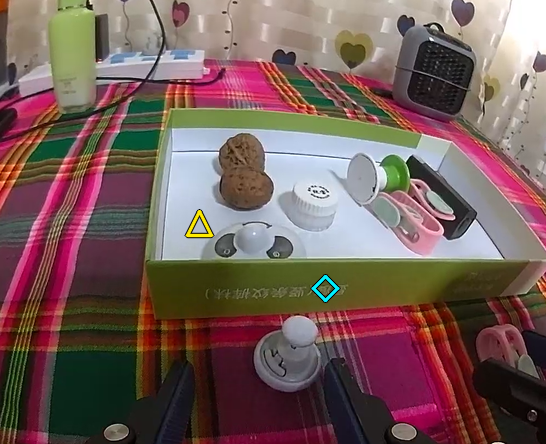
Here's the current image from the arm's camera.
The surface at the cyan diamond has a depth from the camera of 13.4cm.
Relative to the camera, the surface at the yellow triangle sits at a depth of 18.0cm.
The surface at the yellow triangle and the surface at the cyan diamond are 8.1cm apart.
